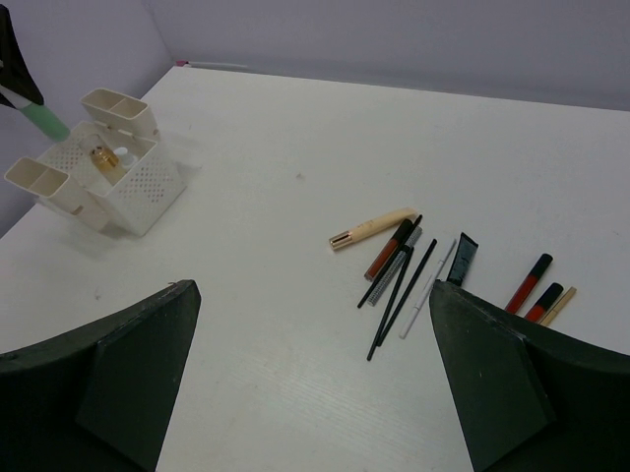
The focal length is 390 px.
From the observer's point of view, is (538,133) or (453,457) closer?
(453,457)

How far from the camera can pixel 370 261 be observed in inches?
20.08

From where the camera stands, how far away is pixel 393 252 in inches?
19.91

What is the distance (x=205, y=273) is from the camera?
0.550 meters

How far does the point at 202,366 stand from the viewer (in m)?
0.469

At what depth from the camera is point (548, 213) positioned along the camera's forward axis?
499 millimetres

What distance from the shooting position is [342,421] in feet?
1.324

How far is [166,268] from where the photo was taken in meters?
0.569

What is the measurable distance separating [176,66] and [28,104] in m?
0.461

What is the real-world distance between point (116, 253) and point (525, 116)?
68.0 cm

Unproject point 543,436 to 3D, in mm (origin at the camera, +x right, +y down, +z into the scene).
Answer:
(45, 39, 74)

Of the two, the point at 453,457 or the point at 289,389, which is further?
the point at 289,389

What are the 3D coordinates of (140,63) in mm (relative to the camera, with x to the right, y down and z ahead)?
(-393, -393, 883)

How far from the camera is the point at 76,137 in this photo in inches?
25.23

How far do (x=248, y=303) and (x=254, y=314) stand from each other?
1.9 cm

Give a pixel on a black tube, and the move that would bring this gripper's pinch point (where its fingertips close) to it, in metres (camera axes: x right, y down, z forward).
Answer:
[463, 258], offset (0.185, 0.008, 0.323)

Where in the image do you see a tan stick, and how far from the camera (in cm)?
[372,227], 52.6 cm

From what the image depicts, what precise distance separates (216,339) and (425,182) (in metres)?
0.365
